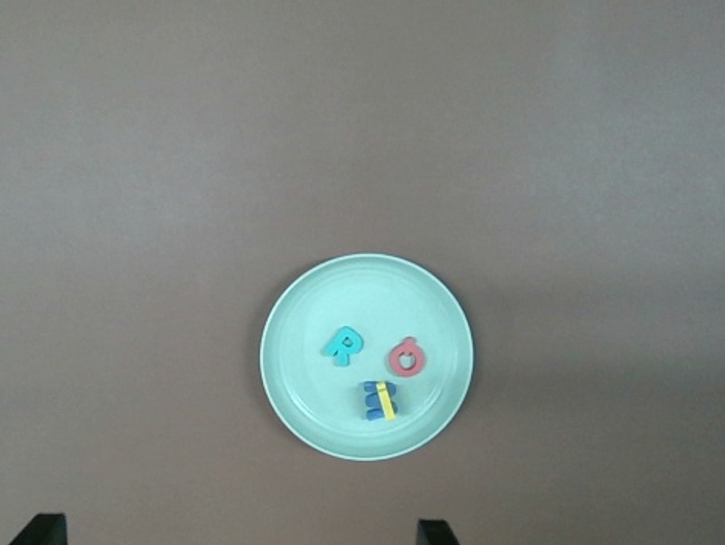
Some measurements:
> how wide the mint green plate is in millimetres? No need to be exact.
Something like 199 mm.
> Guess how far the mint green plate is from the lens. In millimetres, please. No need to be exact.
Looks like 587 mm.
